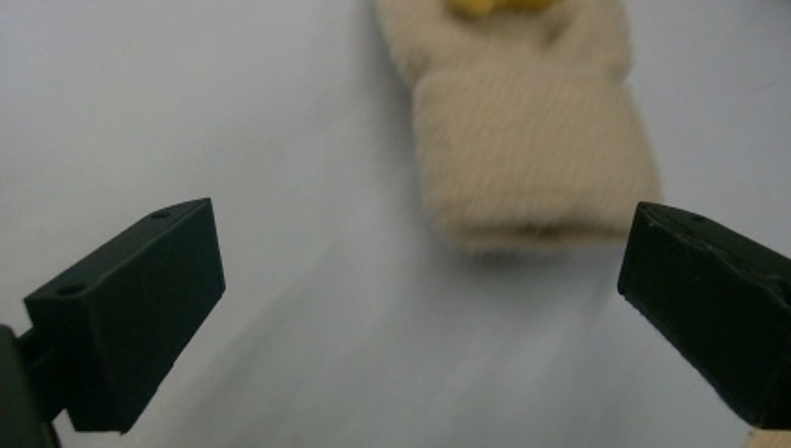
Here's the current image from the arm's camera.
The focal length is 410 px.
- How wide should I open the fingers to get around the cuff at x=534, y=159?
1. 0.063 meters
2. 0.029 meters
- 1. 0.063 meters
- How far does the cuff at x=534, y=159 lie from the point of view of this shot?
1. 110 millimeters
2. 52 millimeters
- 1. 110 millimeters
